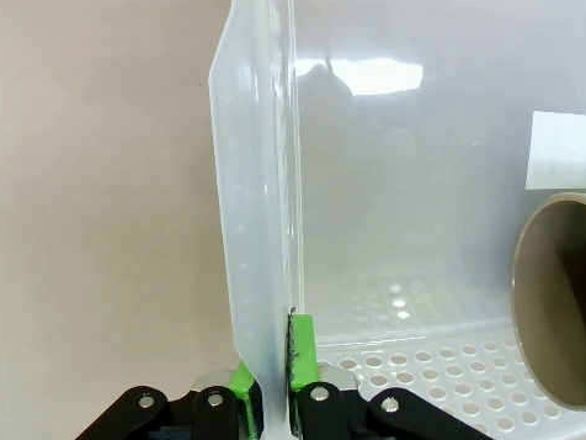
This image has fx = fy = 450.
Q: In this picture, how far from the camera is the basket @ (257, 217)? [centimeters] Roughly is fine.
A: 10 cm.
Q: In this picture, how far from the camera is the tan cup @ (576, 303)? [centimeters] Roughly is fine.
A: 19 cm.
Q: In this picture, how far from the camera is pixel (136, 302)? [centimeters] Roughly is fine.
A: 24 cm.
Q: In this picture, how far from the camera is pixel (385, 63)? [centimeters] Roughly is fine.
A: 18 cm.
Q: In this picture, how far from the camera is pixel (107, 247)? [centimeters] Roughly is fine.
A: 22 cm.
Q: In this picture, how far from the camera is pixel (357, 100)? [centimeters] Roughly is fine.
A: 19 cm.
